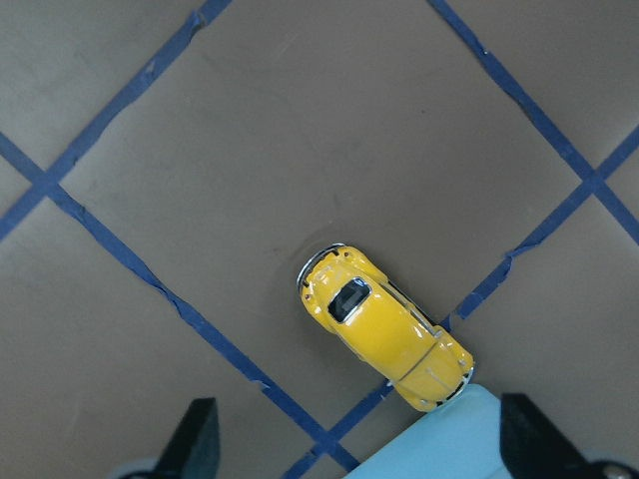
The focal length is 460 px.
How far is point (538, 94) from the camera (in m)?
0.282
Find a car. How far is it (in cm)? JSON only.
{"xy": [349, 296], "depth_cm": 25.8}
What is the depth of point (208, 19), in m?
0.266
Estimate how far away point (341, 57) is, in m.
0.273
